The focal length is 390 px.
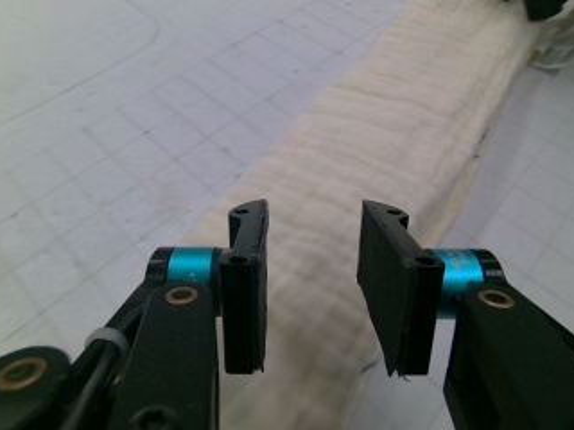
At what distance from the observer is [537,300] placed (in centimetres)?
14.8

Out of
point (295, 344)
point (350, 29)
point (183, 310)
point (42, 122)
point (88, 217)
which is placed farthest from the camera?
point (350, 29)

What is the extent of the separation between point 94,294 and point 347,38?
0.204 m

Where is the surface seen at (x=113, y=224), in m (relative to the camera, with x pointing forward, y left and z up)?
(0.156, 0.071, -0.004)

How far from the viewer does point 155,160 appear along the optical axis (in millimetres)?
176

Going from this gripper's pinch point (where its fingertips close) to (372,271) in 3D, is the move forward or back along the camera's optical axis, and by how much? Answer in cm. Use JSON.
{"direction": "back", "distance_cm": 1.9}

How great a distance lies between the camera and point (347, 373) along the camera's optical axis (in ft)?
0.412

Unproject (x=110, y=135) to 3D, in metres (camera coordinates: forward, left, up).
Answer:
(0.183, 0.085, 0.038)

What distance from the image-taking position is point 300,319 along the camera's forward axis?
0.421ft

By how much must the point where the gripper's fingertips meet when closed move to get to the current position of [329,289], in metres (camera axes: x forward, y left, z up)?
(0.014, -0.007, -0.018)

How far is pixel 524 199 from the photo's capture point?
17.6 cm

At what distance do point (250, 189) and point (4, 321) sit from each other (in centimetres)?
10.2

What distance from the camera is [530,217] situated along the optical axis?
17.1 centimetres

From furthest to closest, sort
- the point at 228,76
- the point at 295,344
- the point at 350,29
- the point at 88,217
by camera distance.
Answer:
the point at 350,29 → the point at 228,76 → the point at 88,217 → the point at 295,344

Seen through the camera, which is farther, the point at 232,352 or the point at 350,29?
the point at 350,29

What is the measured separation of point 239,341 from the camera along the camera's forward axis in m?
0.075

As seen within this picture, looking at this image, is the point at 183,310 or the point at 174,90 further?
the point at 174,90

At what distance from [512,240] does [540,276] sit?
0.017 metres

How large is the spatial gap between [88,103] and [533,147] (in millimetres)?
226

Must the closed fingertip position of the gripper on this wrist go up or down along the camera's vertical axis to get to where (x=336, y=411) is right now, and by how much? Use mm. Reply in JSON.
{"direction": "down", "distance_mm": 55}

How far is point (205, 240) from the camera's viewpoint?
5.86 inches

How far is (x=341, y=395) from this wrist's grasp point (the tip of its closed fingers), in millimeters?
53

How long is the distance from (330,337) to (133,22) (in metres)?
0.225

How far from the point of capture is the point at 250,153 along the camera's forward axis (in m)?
0.182

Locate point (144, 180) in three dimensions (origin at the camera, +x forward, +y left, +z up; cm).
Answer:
(16.9, 6.3, 1.5)

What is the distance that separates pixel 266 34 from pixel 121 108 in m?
0.102
